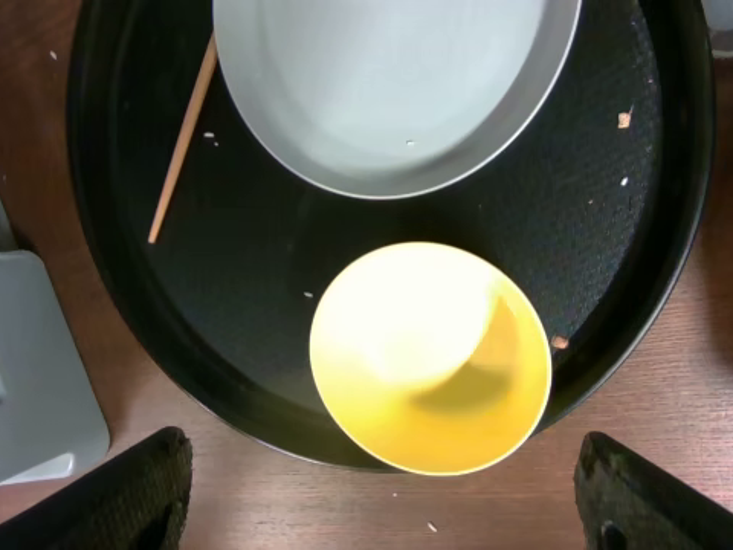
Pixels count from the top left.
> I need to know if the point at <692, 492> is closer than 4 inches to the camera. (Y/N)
Y.
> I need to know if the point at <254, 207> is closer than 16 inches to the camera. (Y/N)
Y.
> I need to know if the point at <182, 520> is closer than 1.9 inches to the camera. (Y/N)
N.
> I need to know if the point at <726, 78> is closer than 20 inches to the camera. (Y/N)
Y.
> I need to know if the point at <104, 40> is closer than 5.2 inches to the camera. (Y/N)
N.
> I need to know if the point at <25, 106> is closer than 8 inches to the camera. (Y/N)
N.
